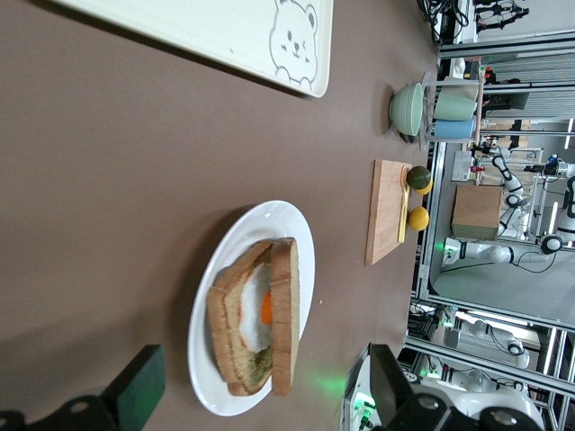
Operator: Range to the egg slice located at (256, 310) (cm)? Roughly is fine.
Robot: 34
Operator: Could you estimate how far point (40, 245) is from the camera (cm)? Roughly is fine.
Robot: 20
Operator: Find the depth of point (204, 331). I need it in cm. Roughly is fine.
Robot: 31
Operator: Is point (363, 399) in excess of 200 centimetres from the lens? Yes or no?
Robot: No
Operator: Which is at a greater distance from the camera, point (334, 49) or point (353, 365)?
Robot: point (353, 365)
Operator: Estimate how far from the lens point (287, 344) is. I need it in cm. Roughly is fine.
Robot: 32
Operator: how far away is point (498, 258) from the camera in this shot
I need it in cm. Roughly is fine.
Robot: 239
